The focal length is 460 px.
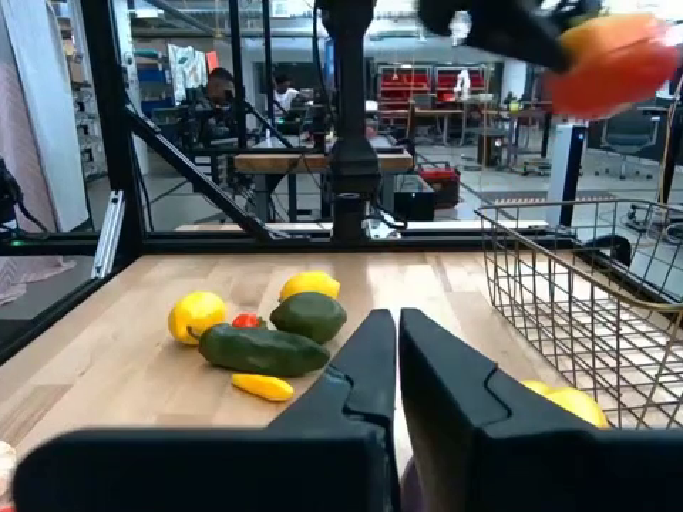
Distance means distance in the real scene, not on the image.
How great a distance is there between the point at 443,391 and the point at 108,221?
0.786 meters

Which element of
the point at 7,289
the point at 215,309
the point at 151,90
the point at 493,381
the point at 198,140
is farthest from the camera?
the point at 151,90

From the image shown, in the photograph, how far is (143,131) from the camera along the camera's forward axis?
29.21 inches

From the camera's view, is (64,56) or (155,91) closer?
(64,56)

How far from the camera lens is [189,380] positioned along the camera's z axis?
420mm

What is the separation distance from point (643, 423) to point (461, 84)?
471.0 centimetres

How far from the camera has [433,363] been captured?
0.254ft

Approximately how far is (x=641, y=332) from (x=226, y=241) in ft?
1.991

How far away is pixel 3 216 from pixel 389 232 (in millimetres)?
648

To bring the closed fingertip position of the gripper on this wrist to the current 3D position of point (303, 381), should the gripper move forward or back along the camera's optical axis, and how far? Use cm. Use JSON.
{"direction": "forward", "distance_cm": 30.7}

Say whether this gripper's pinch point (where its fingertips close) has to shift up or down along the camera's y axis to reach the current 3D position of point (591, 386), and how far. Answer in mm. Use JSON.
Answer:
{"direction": "down", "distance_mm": 98}

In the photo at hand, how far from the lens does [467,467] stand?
62 mm

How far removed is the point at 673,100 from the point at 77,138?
13.182ft

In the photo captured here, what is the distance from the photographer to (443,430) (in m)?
0.071

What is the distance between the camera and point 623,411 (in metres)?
0.373

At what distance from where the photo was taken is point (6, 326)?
0.529 metres

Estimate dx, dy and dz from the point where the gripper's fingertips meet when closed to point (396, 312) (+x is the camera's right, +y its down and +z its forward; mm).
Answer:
(53, 48, 441)

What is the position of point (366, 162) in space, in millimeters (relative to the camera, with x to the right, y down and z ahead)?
(39, -144, 714)

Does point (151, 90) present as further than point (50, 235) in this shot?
Yes

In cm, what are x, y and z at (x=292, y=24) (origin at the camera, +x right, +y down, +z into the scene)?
(-42.5, -200.3, 398.9)

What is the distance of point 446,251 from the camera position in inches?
30.21

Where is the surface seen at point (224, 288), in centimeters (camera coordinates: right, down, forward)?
(-16.1, 4.4, 63.5)

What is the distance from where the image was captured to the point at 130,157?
756mm

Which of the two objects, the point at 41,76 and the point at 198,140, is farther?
the point at 41,76

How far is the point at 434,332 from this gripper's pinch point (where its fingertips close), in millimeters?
19

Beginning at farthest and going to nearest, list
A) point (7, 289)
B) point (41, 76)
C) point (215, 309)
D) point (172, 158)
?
1. point (41, 76)
2. point (7, 289)
3. point (172, 158)
4. point (215, 309)

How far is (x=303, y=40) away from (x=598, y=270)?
12.676ft
